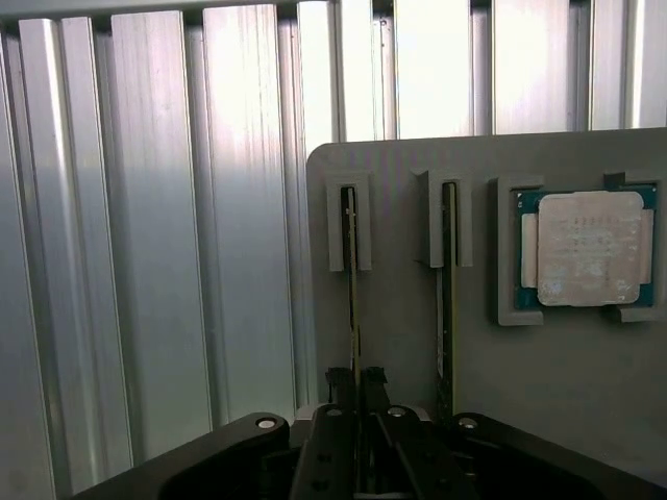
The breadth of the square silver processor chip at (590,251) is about 3.8 centimeters.
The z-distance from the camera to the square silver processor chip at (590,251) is 15.2 centimeters.
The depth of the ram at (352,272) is 14.7 centimeters.
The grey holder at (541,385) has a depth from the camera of 17.1 centimeters.
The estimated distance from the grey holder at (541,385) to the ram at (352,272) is 9.7 centimeters.
